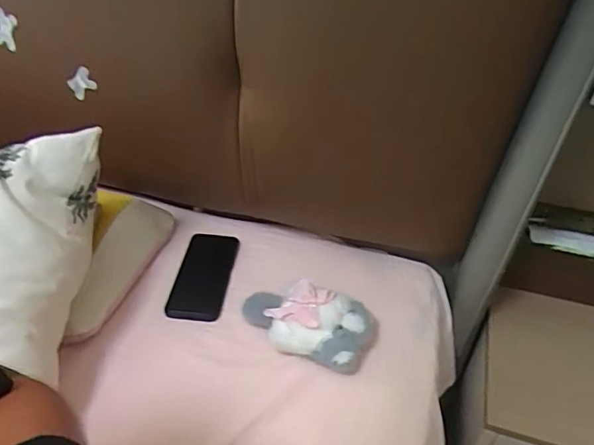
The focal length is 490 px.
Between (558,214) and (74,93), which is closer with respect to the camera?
(74,93)

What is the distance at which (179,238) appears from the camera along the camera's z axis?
794 mm

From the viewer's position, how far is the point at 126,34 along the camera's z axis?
0.51 m

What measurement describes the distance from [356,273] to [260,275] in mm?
148

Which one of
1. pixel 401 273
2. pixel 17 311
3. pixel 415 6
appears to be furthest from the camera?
pixel 401 273

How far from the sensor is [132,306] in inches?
26.95

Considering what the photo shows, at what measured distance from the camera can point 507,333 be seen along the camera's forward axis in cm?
75.2

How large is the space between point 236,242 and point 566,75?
523mm

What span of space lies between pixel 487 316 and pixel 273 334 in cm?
35.6

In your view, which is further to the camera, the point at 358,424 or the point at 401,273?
the point at 401,273

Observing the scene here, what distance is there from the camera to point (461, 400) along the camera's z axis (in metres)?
0.76

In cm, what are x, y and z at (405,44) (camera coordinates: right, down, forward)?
(8.5, -14.0, 38.6)

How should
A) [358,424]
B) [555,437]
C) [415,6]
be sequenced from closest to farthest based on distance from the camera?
1. [415,6]
2. [358,424]
3. [555,437]

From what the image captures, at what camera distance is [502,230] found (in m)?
0.67

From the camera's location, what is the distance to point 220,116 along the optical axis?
1.922ft

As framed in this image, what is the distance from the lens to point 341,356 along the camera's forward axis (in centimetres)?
61.1

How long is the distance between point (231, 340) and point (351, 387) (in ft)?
0.57

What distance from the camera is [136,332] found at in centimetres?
67.0

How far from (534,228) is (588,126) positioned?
17.6 centimetres

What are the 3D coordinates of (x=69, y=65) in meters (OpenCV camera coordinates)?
(-0.300, -0.207, 0.648)

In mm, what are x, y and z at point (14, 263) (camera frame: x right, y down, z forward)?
(-304, 44, 526)

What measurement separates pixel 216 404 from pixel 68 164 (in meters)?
0.34

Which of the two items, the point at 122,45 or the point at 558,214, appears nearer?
the point at 122,45
